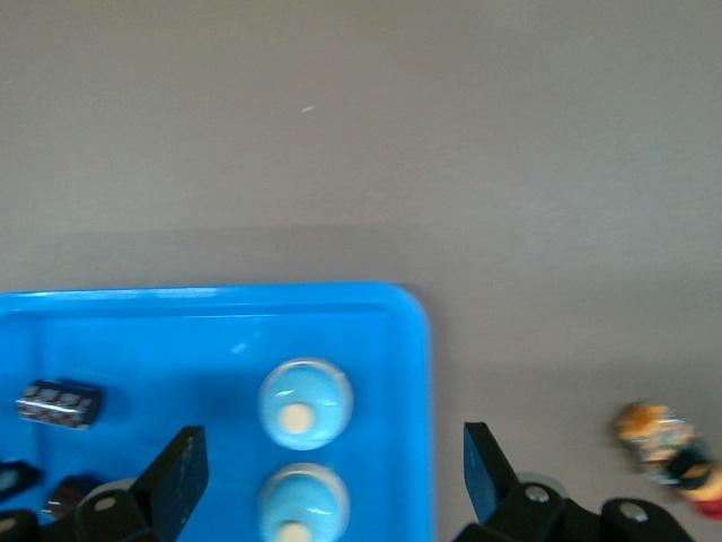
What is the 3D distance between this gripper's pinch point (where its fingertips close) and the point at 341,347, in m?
0.161

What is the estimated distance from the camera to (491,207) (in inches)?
12.48

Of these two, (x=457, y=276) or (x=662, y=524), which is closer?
(x=662, y=524)

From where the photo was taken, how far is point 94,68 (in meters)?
0.329

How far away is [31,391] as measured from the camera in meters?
0.319

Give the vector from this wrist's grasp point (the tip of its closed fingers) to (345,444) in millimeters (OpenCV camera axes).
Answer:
(-3, 69, 164)

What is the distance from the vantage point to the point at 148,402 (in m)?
0.335

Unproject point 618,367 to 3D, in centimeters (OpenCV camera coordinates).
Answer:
(18.6, 6.9, 31.7)

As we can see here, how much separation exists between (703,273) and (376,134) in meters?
0.256

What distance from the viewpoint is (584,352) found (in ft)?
1.042

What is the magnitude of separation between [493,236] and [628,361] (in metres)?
0.135

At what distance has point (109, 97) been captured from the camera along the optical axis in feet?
1.081

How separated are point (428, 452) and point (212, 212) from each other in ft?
0.761

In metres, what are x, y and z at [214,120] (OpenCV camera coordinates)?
(-0.112, -0.114, 0.326)

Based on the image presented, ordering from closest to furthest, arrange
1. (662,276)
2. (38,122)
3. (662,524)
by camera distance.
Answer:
(662,524) → (662,276) → (38,122)

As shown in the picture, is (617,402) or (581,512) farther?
(617,402)

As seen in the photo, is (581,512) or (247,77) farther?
(247,77)

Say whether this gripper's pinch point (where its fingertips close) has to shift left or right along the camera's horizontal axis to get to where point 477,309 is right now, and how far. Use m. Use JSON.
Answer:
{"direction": "right", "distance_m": 0.095}

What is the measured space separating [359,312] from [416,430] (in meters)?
0.091

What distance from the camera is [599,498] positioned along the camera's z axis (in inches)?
12.63

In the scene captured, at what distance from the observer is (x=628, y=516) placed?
9.3 cm

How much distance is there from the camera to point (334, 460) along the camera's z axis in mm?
329

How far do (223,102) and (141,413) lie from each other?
0.246 m

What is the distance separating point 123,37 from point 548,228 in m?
0.348

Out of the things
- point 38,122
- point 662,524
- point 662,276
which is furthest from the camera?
point 38,122

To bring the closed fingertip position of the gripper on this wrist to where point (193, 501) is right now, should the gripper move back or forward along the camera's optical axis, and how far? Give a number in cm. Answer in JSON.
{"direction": "back", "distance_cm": 2.7}

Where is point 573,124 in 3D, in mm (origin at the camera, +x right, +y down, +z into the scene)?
(151, -106, 311)
